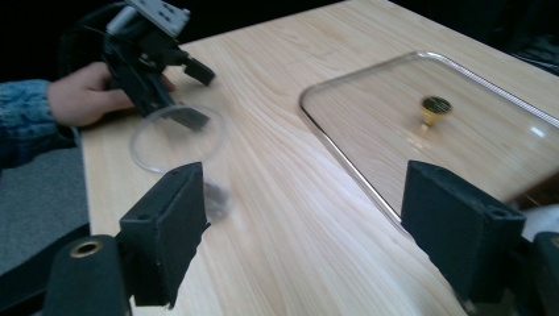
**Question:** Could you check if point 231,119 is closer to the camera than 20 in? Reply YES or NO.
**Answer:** YES

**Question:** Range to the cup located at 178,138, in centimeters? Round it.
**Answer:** The cup located at 178,138 appears at a camera distance of 33 cm.

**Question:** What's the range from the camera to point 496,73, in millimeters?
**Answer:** The estimated depth of point 496,73 from the camera is 406 mm.

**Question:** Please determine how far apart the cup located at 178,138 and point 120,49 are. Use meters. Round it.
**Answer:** Straight-line distance, the cup located at 178,138 to point 120,49: 0.11 m.

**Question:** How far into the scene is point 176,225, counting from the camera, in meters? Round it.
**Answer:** Seen from the camera, point 176,225 lies at a depth of 0.07 m.

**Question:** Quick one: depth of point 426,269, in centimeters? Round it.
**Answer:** Along the camera's viewing axis, point 426,269 is 23 cm out.

